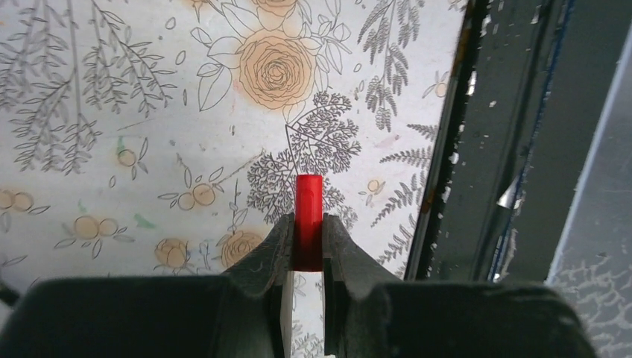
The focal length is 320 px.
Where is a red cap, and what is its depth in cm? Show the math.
Position in the image: (308, 210)
Edges: (307, 174), (307, 271)
Apparent size = 271 - 174 = 97 px
True size ≈ 3.7 cm
Depth = focal length * true size / apparent size = 320 * 3.7 / 97 = 12.2 cm
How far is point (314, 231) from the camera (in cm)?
12.5
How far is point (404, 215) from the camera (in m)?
0.217
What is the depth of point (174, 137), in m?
0.166
